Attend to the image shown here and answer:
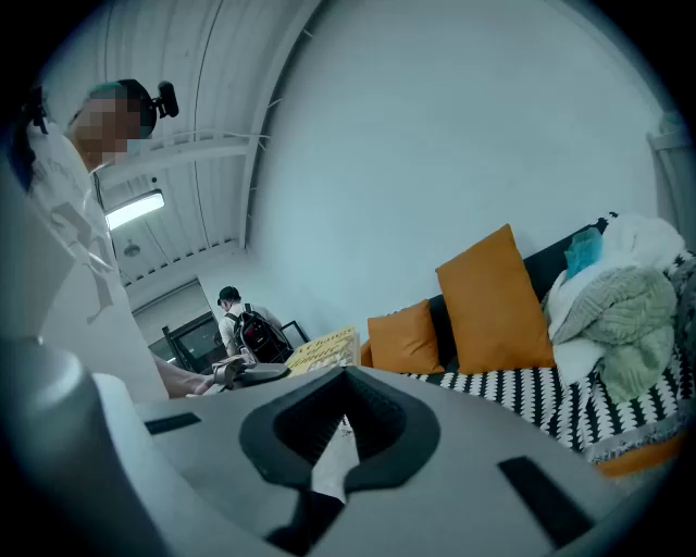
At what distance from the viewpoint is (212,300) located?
176.3 cm

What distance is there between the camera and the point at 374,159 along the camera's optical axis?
0.731m

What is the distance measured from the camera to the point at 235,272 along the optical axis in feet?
6.682

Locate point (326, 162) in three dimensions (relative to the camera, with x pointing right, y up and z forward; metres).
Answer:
(-0.146, 0.753, 0.909)

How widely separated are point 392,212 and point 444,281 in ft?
1.397

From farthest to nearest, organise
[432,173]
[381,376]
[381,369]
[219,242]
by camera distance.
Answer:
1. [219,242]
2. [381,369]
3. [432,173]
4. [381,376]

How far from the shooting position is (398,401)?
0.063m

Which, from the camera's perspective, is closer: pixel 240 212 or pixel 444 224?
pixel 444 224

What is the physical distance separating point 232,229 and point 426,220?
2489 millimetres

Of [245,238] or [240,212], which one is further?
[245,238]

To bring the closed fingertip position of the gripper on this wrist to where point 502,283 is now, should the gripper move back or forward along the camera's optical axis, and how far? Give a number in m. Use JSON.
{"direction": "forward", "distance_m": 0.313}

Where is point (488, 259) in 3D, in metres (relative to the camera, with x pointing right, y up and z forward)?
(0.481, 0.075, 0.469)

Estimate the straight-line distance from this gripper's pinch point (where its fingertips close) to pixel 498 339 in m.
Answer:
0.582

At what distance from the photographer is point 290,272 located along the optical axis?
163.0 centimetres

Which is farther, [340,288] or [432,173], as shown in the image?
[340,288]

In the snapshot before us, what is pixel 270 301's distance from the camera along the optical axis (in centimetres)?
208.2

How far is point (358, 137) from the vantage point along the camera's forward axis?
2.388 feet

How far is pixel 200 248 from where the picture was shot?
186.7cm

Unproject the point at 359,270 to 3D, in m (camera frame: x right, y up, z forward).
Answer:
(0.063, 0.070, 1.071)

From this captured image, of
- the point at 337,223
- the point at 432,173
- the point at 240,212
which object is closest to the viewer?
the point at 432,173

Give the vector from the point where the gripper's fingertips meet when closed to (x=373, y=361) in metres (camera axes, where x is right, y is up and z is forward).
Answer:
(0.142, -0.406, 0.771)

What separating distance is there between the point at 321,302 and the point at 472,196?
1.329m

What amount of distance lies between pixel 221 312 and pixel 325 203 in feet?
6.149

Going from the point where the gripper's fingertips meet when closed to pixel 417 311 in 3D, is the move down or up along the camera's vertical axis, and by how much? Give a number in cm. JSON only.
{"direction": "down", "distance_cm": 8.8}

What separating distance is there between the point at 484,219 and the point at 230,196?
236.9cm

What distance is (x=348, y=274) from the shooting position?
44.98 inches

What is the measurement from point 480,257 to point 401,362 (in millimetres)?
562
